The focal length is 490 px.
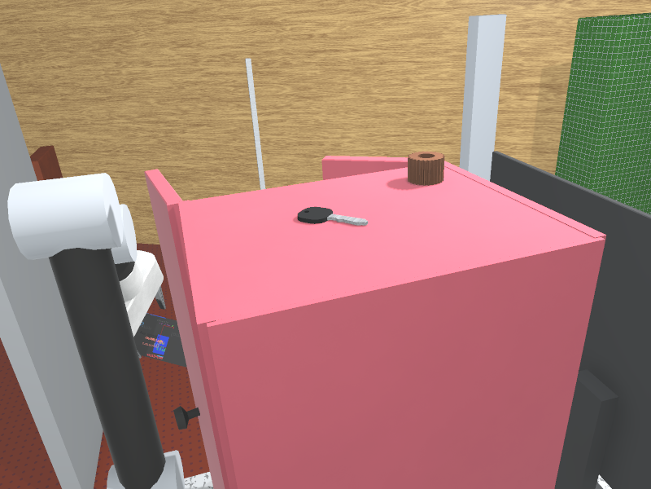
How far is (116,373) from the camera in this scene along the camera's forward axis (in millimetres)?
557

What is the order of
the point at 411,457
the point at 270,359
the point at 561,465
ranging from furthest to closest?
the point at 561,465 > the point at 411,457 > the point at 270,359

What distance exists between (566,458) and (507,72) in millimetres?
2299

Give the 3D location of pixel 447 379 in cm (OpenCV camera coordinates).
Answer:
(7.5, 8.4, 30.3)

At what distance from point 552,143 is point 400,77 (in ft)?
2.944

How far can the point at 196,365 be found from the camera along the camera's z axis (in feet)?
1.630

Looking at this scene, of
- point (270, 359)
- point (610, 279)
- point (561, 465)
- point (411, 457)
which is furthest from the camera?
point (561, 465)

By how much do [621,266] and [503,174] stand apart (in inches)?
10.04

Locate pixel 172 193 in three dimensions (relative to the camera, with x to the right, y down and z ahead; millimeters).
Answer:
(-133, -44, 426)

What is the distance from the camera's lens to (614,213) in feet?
1.872

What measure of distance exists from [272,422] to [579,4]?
8.945ft

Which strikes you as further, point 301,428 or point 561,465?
point 561,465

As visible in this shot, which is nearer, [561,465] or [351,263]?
[351,263]

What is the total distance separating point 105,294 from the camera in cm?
52.4

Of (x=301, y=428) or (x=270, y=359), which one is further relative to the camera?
(x=301, y=428)

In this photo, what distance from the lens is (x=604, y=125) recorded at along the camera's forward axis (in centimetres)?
180.9

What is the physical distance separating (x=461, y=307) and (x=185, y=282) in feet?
0.830

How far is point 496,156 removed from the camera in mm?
789

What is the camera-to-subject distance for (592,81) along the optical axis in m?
1.812

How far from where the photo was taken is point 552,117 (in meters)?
2.588

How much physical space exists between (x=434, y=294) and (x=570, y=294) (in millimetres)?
99

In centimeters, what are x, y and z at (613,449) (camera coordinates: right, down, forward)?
(37.2, 26.4, 63.1)

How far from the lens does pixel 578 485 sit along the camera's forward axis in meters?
0.672
